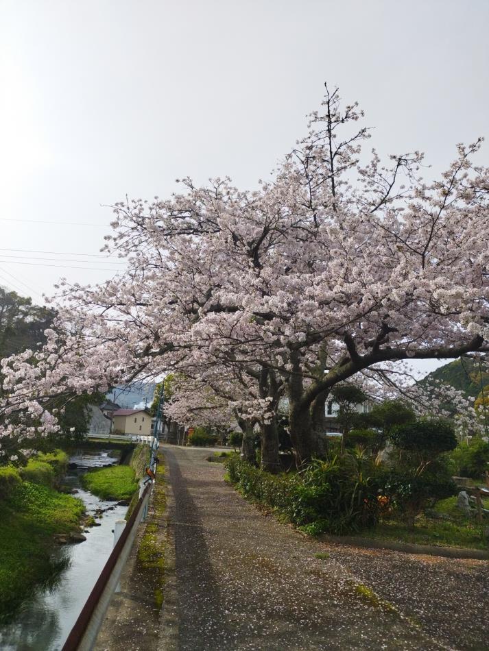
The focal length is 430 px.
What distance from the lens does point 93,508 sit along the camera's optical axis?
1827 centimetres

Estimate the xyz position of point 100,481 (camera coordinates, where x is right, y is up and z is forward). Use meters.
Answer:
(-7.99, -8.66, 24.03)

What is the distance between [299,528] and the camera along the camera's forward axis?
26.3 feet

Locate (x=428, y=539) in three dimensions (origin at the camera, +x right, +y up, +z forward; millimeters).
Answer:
(3134, -3654, 7383)

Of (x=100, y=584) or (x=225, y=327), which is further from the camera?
(x=225, y=327)

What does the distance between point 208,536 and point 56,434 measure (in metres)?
10.4

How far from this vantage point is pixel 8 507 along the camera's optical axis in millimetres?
14008

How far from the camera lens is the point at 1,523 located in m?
12.7

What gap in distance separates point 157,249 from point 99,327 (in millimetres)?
2236

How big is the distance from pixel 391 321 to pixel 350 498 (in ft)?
11.1

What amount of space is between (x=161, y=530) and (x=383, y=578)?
405 cm

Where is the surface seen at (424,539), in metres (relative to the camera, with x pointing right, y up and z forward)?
(3.06, -3.65, 7.37)

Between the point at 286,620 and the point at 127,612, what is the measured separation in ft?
5.15

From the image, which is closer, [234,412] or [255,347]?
[255,347]

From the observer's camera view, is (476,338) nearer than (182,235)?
Yes

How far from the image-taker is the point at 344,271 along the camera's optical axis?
264 inches

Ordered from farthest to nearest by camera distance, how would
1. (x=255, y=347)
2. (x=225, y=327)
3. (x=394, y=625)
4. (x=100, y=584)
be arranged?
(x=255, y=347) → (x=225, y=327) → (x=394, y=625) → (x=100, y=584)

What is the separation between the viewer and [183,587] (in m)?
5.04

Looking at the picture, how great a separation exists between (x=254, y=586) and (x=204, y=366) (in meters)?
5.99

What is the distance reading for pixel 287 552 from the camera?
661 cm

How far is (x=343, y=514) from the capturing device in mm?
7883

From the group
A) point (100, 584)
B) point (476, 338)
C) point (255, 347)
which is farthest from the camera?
point (255, 347)

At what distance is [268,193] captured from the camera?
9328 mm
